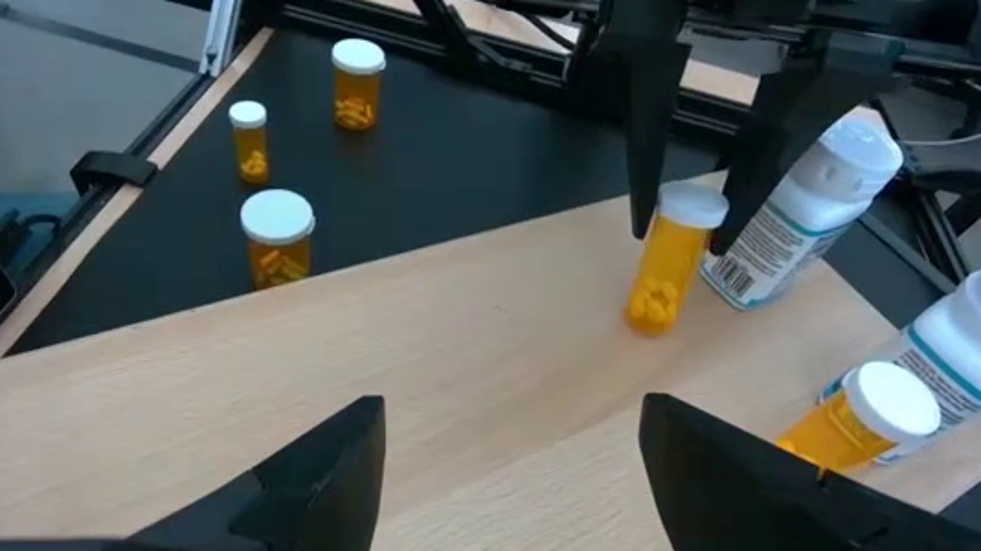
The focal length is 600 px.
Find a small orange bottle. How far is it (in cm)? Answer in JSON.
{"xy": [695, 204], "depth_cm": 22.7}
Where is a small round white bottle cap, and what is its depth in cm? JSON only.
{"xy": [278, 221], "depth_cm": 37.9}
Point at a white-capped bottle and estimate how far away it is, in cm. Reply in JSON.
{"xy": [833, 182], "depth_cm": 23.2}
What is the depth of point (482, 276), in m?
0.27
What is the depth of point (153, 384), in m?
0.21
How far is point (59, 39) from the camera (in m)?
1.99
